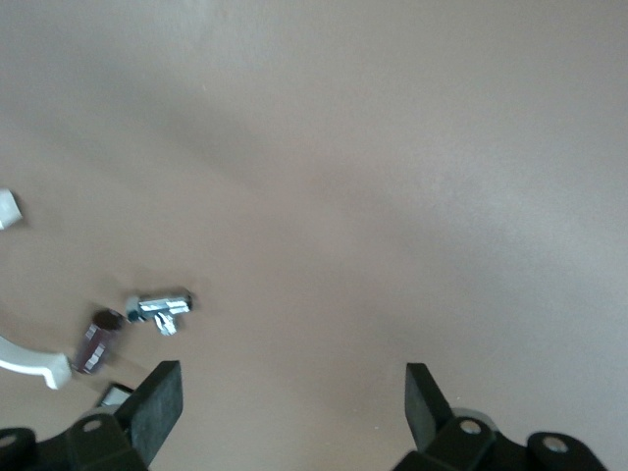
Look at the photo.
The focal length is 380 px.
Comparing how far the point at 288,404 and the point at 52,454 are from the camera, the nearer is the point at 52,454.
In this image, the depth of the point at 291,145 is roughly 32.2 cm.
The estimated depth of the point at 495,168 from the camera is 32.8 cm.
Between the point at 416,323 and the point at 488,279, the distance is 8.1 cm.
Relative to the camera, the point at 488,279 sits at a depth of 36.3 cm.
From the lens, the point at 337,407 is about 41.7 cm away.
